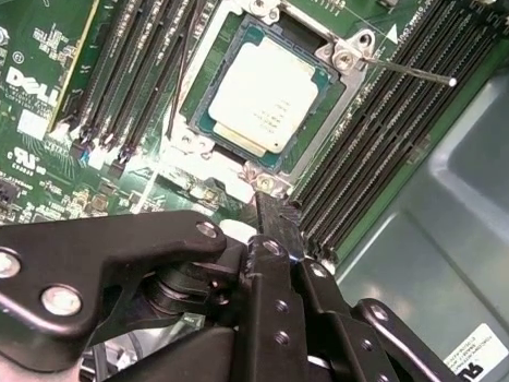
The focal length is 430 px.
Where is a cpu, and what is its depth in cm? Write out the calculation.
Position in the image: (263, 94)
Opposite edges: (238, 138), (291, 52)
Size in pixels = √((291 − 238)² + (138 − 52)²) = 101 px
Real size ≈ 4.6 cm
Depth = focal length × real size ÷ size in pixels = 430 × 4.6 ÷ 101 = 19.6 cm
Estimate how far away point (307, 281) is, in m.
0.123
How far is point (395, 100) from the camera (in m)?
0.211
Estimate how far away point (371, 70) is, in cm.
20.6
